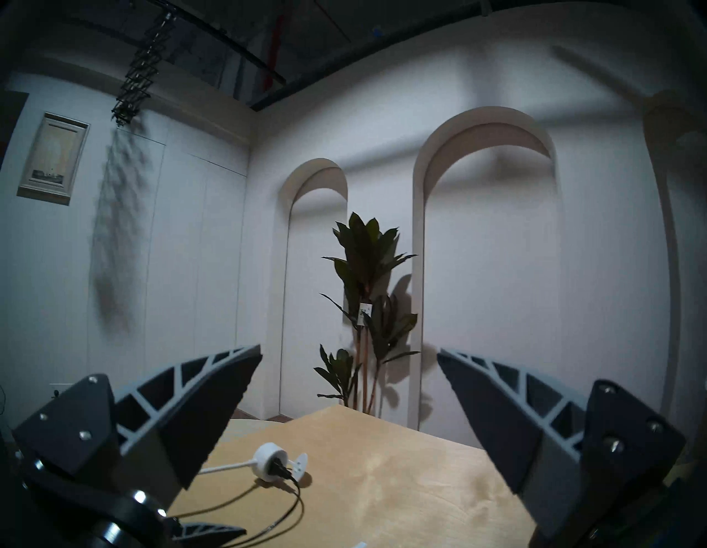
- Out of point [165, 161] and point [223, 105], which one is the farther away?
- point [223, 105]
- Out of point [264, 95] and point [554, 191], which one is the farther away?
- point [264, 95]
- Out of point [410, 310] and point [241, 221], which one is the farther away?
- point [241, 221]
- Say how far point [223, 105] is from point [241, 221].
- 1.13 m
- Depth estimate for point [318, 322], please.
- 2.13 m
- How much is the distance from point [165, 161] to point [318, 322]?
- 1.79 m
